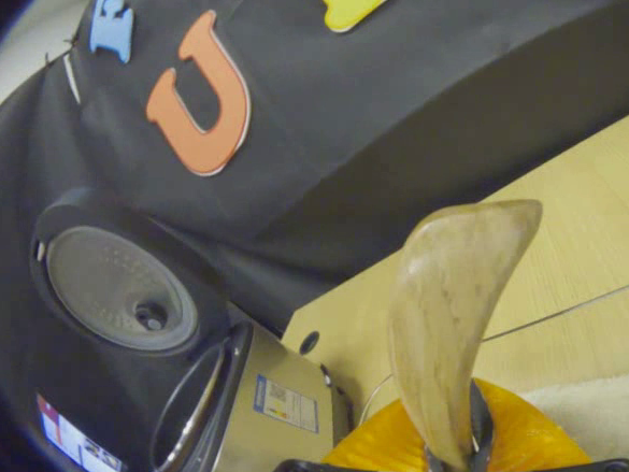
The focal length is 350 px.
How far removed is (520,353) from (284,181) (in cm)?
52.5

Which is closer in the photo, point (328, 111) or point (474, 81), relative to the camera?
point (474, 81)

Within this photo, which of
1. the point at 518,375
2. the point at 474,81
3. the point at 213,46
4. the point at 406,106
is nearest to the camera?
the point at 518,375

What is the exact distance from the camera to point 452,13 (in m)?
0.348

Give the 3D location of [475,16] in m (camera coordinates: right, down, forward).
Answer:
(0.166, -0.323, 0.336)

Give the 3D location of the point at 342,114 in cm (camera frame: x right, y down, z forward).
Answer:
(3.1, -21.0, 51.7)

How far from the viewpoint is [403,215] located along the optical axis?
594mm

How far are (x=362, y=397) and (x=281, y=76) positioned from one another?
1.732 feet

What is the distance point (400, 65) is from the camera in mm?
428

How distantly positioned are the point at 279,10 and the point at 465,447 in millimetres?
609

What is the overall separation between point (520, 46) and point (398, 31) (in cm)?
16.4

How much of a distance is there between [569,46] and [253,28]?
47.2 cm

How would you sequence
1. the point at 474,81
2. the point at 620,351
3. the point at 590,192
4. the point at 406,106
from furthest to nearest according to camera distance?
the point at 406,106 > the point at 474,81 > the point at 590,192 > the point at 620,351

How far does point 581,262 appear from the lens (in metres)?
0.240

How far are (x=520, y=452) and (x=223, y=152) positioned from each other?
702 millimetres

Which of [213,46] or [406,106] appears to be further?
[213,46]

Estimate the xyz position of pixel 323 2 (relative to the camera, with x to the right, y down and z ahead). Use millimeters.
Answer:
(-31, -380, 416)

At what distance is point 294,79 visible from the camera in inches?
20.26

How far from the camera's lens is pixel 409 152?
20.02 inches

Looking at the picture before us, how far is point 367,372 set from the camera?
0.394 metres

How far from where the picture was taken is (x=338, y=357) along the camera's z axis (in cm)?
47.8

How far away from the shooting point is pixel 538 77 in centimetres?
34.7

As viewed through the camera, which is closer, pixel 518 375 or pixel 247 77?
pixel 518 375
